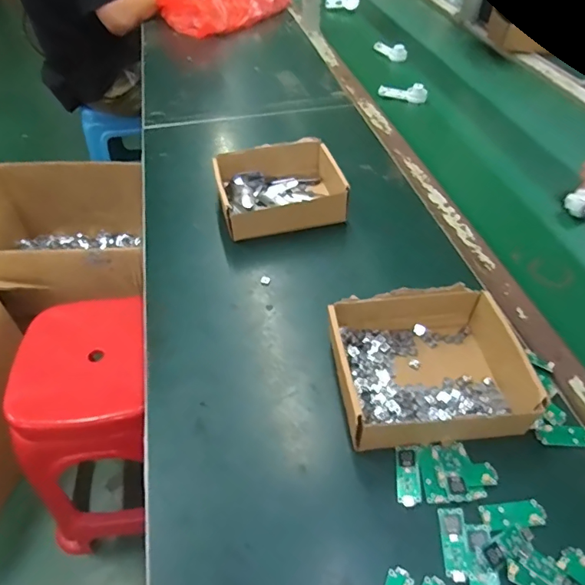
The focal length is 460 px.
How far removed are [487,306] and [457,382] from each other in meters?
0.085

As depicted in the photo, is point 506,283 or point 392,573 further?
point 506,283

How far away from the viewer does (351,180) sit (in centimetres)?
69.2

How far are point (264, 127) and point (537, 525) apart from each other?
0.683 m

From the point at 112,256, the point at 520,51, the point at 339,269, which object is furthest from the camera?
the point at 112,256

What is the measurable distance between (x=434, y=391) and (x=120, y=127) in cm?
142.0

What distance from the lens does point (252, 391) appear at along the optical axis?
46.0 cm

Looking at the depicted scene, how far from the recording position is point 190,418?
1.439 ft

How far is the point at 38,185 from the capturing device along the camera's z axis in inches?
59.90

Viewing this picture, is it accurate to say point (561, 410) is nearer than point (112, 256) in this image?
Yes

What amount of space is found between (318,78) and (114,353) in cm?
68.9

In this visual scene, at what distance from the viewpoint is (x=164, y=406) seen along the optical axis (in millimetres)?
444

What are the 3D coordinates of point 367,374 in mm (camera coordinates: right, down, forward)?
(75, 82, 463)

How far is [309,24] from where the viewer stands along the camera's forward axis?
1127 mm

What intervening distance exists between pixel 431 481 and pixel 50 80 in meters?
1.532

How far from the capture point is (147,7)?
1.175m

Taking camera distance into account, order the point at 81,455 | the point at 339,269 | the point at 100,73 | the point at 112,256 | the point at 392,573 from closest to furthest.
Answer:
the point at 392,573, the point at 339,269, the point at 81,455, the point at 112,256, the point at 100,73

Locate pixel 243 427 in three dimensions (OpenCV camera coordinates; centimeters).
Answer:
(-4.6, 12.8, 43.5)

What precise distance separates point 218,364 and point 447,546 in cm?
26.6

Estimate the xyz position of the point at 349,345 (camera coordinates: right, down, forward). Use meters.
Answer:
(0.060, 0.056, 0.484)

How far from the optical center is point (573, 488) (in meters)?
0.391

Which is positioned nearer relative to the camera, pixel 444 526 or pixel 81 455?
pixel 444 526

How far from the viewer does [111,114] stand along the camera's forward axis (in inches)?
57.89
